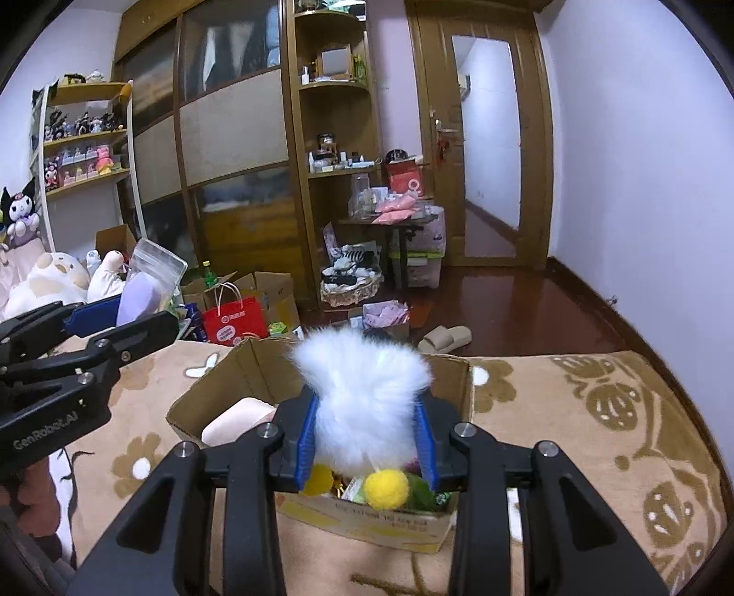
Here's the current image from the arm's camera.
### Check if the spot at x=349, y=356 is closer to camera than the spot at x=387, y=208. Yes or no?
Yes

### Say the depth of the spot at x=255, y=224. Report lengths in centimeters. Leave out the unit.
139.0

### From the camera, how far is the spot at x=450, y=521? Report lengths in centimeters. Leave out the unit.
11.8

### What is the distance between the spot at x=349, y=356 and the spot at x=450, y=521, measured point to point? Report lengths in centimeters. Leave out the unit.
11.5

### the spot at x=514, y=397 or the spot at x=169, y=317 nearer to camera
spot at x=169, y=317

